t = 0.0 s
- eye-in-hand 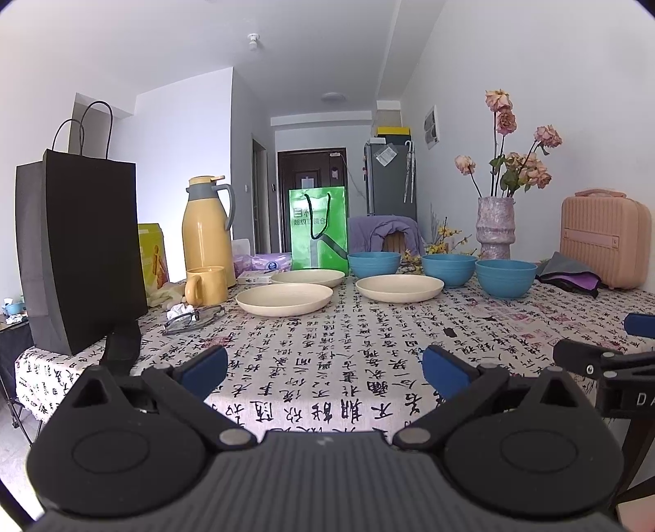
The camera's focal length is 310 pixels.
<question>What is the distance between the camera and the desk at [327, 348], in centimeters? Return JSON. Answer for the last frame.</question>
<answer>{"result_cm": 41}</answer>
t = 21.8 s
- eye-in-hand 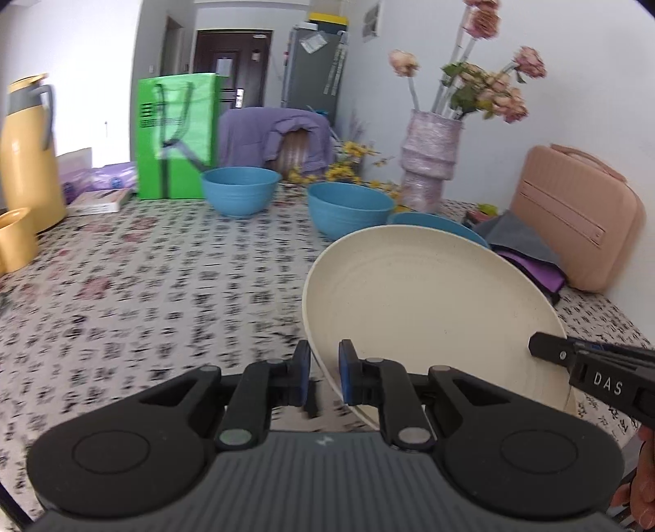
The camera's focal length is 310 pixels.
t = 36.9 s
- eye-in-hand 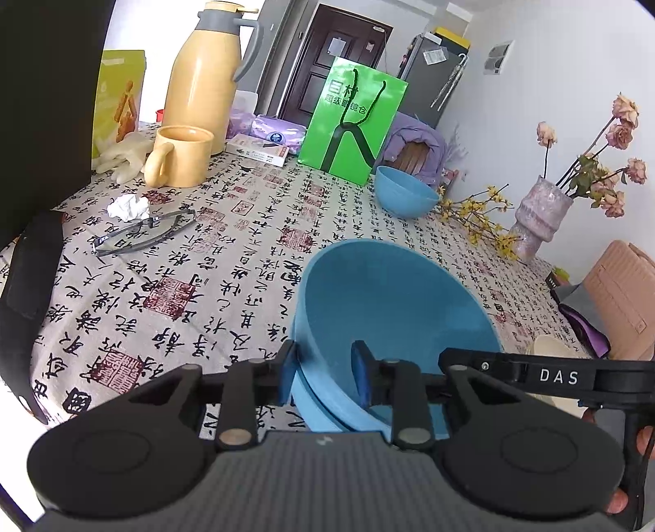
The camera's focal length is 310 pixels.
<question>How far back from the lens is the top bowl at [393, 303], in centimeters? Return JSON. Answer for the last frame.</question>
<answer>{"result_cm": 23}</answer>
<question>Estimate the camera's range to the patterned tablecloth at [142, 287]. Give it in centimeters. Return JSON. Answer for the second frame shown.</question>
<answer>{"result_cm": 32}</answer>
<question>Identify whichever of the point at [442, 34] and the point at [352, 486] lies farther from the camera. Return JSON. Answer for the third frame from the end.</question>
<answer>{"result": "point at [442, 34]"}</answer>
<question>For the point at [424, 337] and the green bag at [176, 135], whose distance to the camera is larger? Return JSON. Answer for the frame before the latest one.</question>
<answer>{"result": "green bag at [176, 135]"}</answer>
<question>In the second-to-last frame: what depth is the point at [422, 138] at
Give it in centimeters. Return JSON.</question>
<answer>{"result_cm": 61}</answer>
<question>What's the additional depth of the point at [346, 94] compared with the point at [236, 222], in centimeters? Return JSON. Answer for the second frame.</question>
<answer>{"result_cm": 201}</answer>
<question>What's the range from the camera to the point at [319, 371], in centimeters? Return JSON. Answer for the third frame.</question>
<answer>{"result_cm": 12}</answer>
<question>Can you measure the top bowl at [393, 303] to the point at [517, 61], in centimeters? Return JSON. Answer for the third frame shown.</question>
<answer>{"result_cm": 231}</answer>
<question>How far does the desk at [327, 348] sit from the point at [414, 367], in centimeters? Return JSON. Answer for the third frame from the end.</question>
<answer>{"result_cm": 12}</answer>
